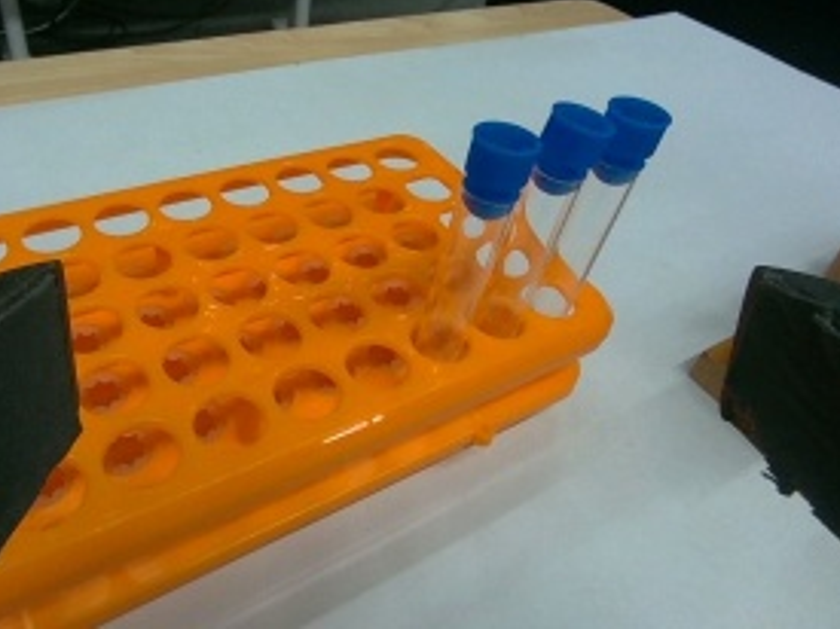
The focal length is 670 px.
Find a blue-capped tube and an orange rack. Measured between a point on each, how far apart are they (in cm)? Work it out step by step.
Blue-capped tube: pixel (505, 145), depth ≈ 15.3 cm
Orange rack: pixel (267, 404), depth ≈ 17.2 cm
Offset across the image ≈ 8.6 cm
Depth offset = 17.2 - 15.3 = 1.9 cm
Distance = sqrt(offset across the image^2 + depth offset^2) = sqrt(8.6^2 + 1.9^2) = 8.8 cm
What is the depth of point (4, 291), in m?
0.075
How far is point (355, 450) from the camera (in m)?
0.177
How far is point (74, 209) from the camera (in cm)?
22.2
